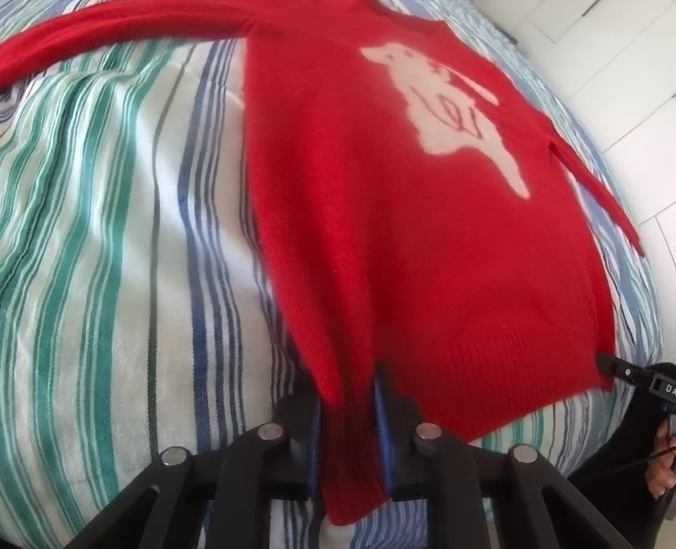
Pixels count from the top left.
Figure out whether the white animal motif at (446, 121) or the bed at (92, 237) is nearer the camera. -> bed
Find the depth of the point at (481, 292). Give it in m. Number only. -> 0.145
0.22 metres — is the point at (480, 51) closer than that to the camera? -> No
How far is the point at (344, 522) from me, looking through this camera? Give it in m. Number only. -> 0.086
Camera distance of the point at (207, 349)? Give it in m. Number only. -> 0.091
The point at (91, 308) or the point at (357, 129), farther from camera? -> point at (357, 129)
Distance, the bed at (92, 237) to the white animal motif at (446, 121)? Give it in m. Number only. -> 0.236
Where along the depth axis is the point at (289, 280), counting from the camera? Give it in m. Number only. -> 0.105
